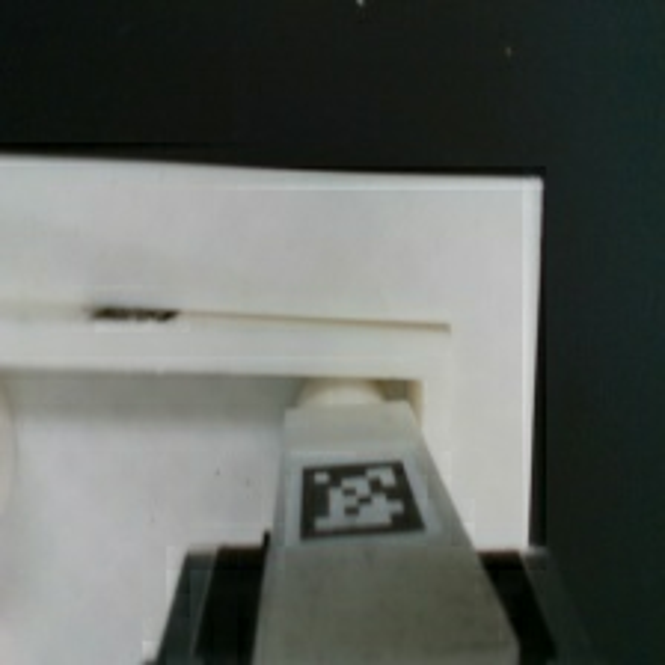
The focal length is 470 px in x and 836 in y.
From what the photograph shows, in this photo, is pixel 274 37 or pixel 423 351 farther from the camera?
pixel 274 37

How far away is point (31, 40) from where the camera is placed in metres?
0.14

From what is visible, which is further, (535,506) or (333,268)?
(535,506)

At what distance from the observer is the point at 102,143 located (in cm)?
14.3

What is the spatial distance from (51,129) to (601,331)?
6.61 inches

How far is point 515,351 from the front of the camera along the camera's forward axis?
111 millimetres

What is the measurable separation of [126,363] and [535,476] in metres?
0.12

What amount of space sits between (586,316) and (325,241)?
0.263 ft

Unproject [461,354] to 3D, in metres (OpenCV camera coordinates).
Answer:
(0.030, 0.004, 0.112)

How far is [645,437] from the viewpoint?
0.456 feet

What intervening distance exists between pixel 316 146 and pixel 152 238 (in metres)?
0.05

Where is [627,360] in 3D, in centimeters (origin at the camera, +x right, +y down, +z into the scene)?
(8.5, 0.5, 13.7)

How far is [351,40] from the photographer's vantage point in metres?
0.14

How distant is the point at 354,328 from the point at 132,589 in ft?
0.30

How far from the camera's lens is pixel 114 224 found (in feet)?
0.38

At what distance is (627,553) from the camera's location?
0.14 meters

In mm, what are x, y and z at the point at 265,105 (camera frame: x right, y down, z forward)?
(-21, -37, 139)

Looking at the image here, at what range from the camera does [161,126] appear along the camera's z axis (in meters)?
0.14

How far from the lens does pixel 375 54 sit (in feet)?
0.44

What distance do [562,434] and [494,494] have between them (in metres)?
0.04

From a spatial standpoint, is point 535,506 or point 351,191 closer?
point 351,191
